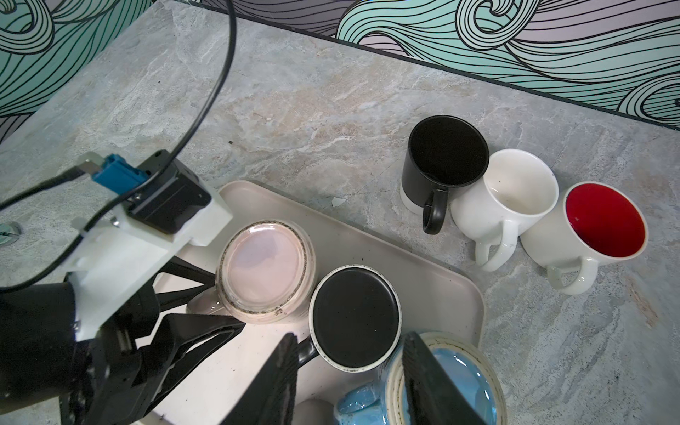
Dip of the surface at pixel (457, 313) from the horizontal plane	3°
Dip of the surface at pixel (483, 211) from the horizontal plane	84°
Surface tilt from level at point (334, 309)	1°
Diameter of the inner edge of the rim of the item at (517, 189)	7.6 centimetres
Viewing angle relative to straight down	24°
